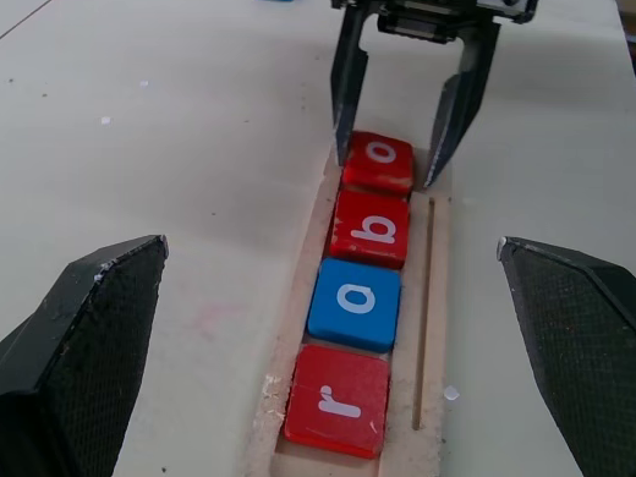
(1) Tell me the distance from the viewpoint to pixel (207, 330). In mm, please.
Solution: 181 mm.
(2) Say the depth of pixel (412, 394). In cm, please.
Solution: 16.8 cm.
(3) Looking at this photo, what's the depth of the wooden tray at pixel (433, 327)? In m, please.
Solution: 0.184 m.
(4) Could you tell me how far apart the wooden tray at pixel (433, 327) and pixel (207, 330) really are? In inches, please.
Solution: 3.3 in.
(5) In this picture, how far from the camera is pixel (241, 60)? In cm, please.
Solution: 28.6 cm.
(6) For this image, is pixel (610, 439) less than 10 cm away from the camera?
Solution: Yep.
